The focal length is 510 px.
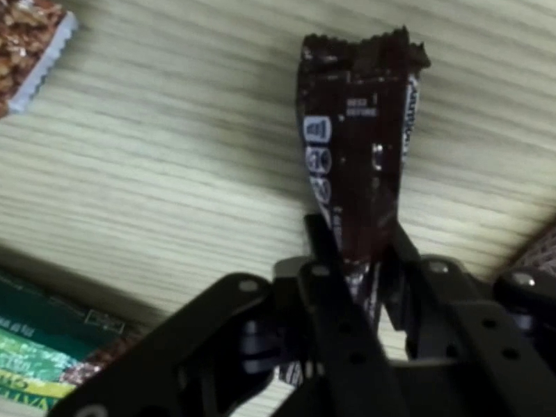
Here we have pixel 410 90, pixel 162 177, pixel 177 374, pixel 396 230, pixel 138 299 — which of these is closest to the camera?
pixel 177 374

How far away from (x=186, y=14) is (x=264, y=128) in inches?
1.64

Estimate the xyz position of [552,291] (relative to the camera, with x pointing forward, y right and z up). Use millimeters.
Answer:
(119, 62, -19)

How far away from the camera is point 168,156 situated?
16.6cm

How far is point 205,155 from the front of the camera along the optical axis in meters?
0.167

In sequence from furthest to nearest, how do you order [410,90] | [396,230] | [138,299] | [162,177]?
[138,299], [162,177], [396,230], [410,90]

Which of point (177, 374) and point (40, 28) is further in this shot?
point (40, 28)

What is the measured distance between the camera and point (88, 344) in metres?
0.175

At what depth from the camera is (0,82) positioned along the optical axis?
13.5 cm

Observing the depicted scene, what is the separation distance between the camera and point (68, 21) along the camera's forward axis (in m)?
0.134

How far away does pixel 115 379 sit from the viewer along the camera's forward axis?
0.089 m

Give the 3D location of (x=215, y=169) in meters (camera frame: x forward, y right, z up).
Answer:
(0.169, -0.021, 0.013)

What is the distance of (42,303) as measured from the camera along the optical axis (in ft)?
0.579

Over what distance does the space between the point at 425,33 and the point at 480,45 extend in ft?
0.057

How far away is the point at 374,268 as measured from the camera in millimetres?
146

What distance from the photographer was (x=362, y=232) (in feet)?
0.460

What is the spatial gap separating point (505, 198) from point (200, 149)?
10.6 centimetres

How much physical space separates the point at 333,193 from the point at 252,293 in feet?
0.123

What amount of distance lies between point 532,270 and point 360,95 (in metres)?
0.060

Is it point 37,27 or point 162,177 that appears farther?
point 162,177

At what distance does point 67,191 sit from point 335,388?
126mm

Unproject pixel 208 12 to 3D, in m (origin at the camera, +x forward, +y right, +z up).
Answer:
(0.145, -0.020, 0.057)
